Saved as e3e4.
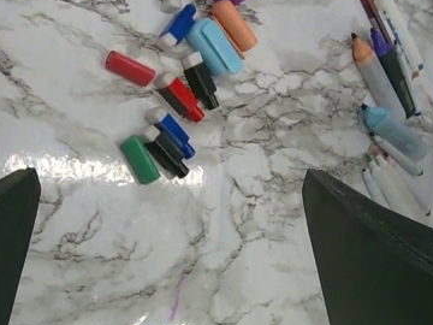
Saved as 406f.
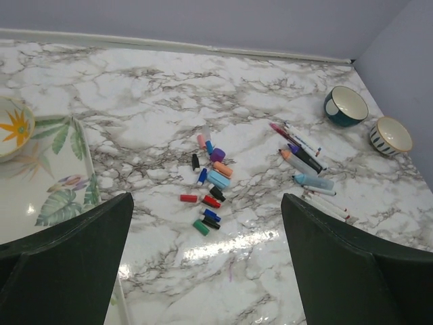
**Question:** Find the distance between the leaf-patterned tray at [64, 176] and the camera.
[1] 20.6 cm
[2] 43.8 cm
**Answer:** 2

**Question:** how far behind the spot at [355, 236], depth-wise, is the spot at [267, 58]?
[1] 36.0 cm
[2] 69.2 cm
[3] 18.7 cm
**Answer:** 2

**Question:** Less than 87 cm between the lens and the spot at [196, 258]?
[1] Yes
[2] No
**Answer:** 1

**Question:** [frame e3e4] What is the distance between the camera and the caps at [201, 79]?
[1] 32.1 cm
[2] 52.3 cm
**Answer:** 1

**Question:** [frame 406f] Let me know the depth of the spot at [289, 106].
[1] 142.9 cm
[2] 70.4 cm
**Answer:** 2

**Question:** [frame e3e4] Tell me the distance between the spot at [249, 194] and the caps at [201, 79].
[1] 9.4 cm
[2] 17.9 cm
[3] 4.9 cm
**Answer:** 1

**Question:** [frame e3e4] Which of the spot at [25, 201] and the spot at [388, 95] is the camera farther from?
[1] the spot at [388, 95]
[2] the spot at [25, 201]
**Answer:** 1

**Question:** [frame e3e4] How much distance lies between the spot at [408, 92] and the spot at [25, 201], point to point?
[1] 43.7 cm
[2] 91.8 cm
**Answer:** 1

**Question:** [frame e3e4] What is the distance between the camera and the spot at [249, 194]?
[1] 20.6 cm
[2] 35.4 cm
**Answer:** 2

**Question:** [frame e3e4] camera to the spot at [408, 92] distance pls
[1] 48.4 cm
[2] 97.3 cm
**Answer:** 1

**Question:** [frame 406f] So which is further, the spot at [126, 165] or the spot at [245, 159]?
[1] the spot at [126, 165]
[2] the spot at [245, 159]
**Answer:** 2

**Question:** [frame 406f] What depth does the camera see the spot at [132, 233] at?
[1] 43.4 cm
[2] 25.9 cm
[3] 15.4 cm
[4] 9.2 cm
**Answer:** 1

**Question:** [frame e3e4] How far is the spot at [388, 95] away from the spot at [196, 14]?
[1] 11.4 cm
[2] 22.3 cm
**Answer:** 2

